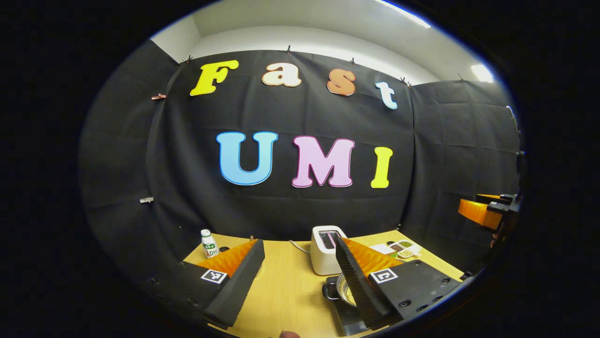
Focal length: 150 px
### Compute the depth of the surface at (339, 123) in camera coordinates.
30.9 inches.

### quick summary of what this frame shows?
A fisheye view past two gripper fingers of a table with a white toaster and a small bottle, and colourful letters spelling "Fast UMI" on a black curtain behind.

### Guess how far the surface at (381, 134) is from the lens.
32.2 inches.

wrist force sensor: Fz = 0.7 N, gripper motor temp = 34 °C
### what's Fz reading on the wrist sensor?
0.7 N

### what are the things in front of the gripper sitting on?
a light wood-coloured tabletop

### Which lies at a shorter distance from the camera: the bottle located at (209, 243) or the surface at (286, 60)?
The bottle located at (209, 243).

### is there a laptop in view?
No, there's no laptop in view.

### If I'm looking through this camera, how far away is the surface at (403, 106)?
32.2 inches.

